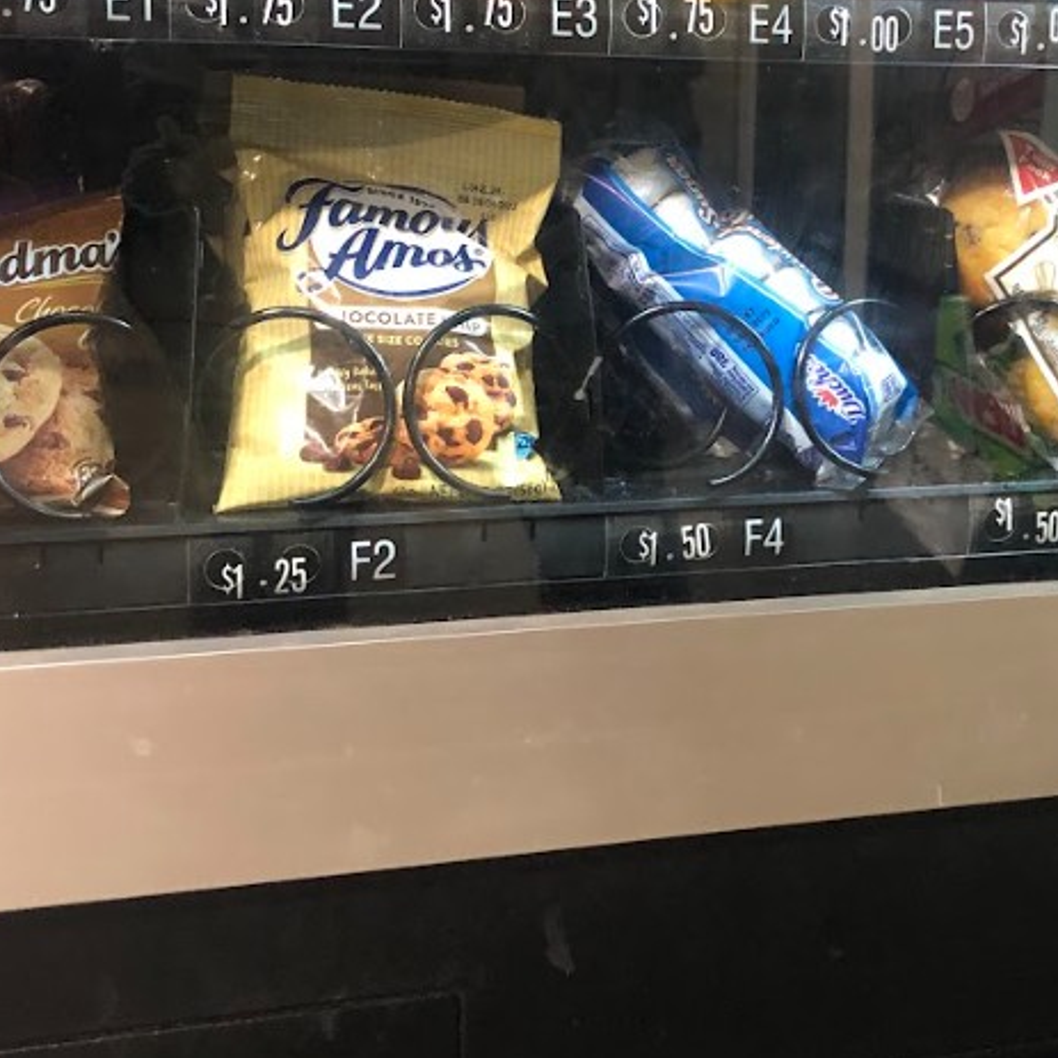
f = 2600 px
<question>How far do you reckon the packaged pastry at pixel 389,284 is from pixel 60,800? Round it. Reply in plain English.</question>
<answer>Close to 25 centimetres.</answer>
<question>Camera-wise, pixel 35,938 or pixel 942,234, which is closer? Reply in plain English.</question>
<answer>Closer: pixel 35,938</answer>
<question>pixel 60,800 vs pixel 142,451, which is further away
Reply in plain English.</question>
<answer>Looks like pixel 142,451.</answer>
